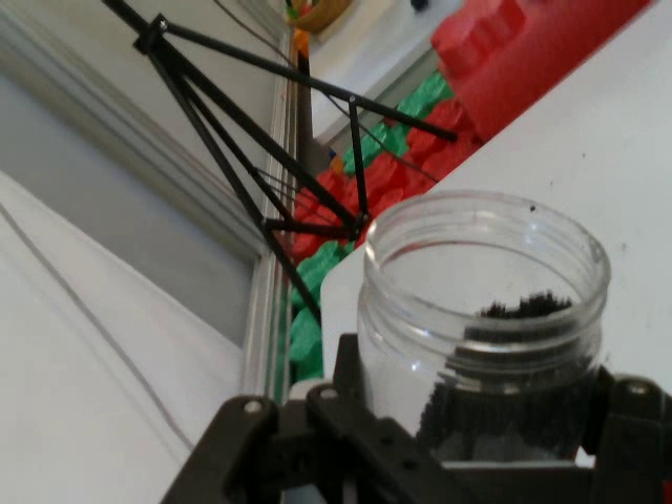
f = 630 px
* **less depth (the point at x=65, y=134 vs the point at x=105, y=16):** The point at x=65, y=134.
* **depth order the point at x=180, y=179 vs the point at x=455, y=67 - farther:** The point at x=180, y=179.
* **depth offset the point at x=315, y=107 relative to the point at x=610, y=320:** 1.060 meters.
* **the point at x=180, y=179 → the point at x=455, y=67 length:** 0.546 meters.
* **the point at x=201, y=332 observed depth:** 1.008 meters.
* **the point at x=315, y=107 to the point at x=65, y=134 dist:** 0.680 meters.
